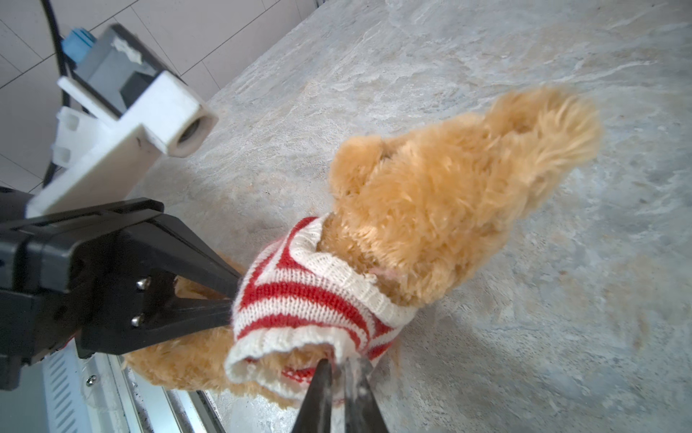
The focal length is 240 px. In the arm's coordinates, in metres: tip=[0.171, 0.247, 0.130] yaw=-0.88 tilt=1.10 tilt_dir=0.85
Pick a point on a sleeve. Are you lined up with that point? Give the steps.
Sleeve: pixel (262, 349)
Where the gripper would land if lowered straight down: (330, 372)
Offset right in the picture ≈ -0.025 m
Offset up in the picture ≈ 0.008 m
Picture right, in the arm's axes = (cos(yaw), sin(yaw)) = (cos(-0.88), sin(-0.88)) = (0.637, -0.771)
Picture up, in the arm's axes = (-sin(yaw), cos(yaw)) = (0.771, 0.637)
Move = offset right × picture right + offset up × picture up = -0.025 × (0.637, -0.771) + 0.008 × (0.771, 0.637) = (-0.010, 0.024) m
Target = tip + move = (0.171, 0.247) + (-0.010, 0.024) = (0.161, 0.271) m
Length of the move = √((-0.010)² + 0.024²) = 0.026 m
Lined up (within 0.02 m)? 0.026 ≥ 0.02, so no
